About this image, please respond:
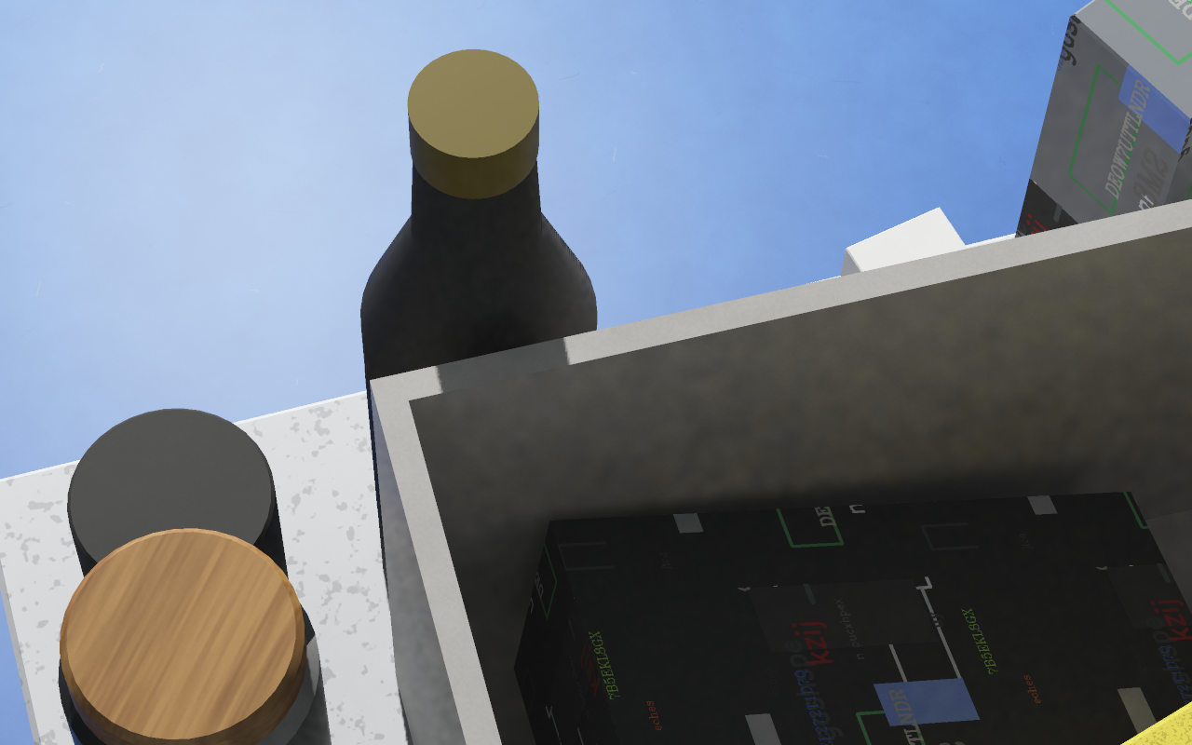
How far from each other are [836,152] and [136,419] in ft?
3.78

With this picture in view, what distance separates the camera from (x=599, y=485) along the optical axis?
814mm

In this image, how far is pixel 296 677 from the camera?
77.1 centimetres

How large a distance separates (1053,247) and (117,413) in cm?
116.8

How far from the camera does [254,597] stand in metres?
0.78

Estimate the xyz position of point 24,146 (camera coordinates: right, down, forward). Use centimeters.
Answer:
(-35.5, -14.0, 196.5)

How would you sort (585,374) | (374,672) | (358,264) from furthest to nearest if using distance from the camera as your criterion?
(358,264)
(374,672)
(585,374)

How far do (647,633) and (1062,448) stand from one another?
0.14 metres

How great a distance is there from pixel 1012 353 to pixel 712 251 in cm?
112.7

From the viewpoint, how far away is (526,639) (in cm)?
84.3

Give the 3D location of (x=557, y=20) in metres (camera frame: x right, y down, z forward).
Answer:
(-0.025, -0.225, 2.020)

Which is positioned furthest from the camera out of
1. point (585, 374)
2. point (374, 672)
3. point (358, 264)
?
point (358, 264)

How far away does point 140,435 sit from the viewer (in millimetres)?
862

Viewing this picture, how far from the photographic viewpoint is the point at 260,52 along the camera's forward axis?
6.573 feet

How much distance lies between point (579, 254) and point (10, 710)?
44.1cm

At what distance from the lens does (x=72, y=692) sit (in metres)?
0.77

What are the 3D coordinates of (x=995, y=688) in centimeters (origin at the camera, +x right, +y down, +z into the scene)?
(10.1, 8.0, 80.3)

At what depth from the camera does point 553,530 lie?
816mm

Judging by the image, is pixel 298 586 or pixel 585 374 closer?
pixel 585 374

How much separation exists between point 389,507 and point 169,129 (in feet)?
4.03

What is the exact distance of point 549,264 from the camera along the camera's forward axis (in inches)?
30.30

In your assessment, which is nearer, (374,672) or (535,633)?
(535,633)

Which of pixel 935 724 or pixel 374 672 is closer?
pixel 935 724
